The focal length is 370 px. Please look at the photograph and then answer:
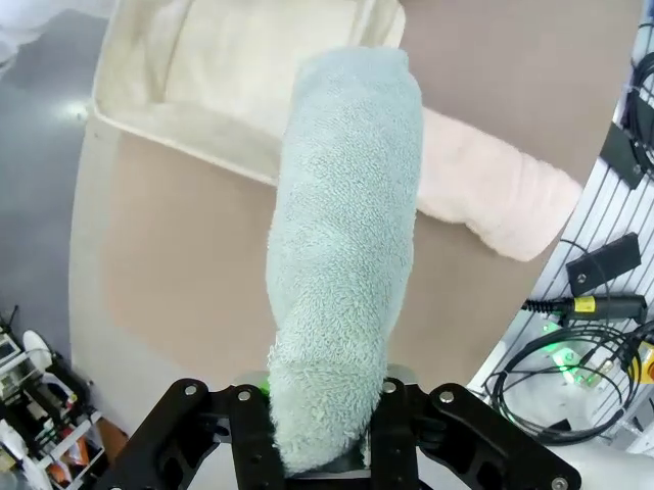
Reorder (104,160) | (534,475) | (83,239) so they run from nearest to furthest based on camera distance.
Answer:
1. (534,475)
2. (104,160)
3. (83,239)

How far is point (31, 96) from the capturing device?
1532 mm

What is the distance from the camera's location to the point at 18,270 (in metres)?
1.990

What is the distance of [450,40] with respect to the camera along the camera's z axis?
0.345 m

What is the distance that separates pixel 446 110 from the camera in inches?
14.61

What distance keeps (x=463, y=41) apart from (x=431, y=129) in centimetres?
13.5

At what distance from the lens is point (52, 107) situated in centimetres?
151.5

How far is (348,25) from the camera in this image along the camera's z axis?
35.7cm

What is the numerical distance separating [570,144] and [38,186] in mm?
2413

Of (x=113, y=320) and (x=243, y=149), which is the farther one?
(x=113, y=320)

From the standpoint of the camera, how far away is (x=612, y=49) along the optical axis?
0.968ft

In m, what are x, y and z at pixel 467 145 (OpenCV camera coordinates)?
(0.131, -0.096, 0.316)

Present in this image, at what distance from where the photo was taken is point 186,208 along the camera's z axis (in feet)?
1.563

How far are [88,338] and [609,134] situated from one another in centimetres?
255.7

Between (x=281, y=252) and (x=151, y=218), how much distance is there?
43.6cm

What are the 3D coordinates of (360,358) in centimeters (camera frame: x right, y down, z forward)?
(1.0, 3.2, 10.4)

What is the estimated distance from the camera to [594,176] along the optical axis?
0.472 m

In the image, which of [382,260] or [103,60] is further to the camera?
[103,60]

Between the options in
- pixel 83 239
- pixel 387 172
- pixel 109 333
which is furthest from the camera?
pixel 109 333

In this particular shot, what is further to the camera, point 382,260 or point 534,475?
point 382,260

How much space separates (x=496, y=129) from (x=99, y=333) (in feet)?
7.427

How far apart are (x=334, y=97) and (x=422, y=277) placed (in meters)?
0.323

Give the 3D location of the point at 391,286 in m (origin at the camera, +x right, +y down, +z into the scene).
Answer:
(0.023, 0.013, 0.126)
